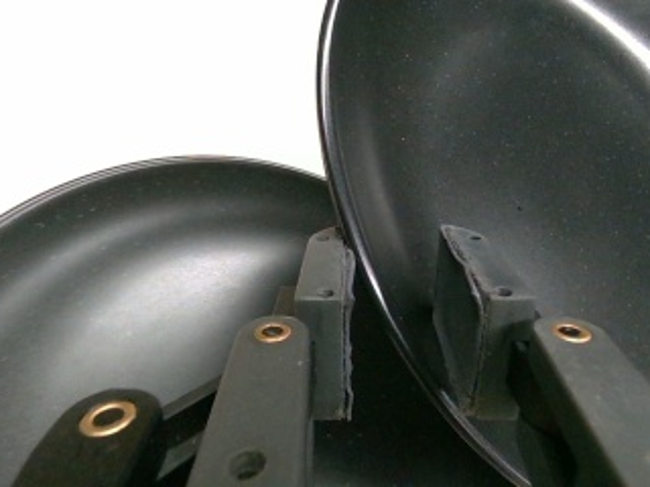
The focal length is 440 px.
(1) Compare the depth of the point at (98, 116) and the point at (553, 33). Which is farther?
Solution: The farther one is the point at (98, 116).
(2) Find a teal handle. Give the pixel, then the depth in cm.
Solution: I can't find the teal handle in this picture.
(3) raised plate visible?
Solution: yes
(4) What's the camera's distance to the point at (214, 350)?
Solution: It's roughly 17.1 centimetres from the lens.
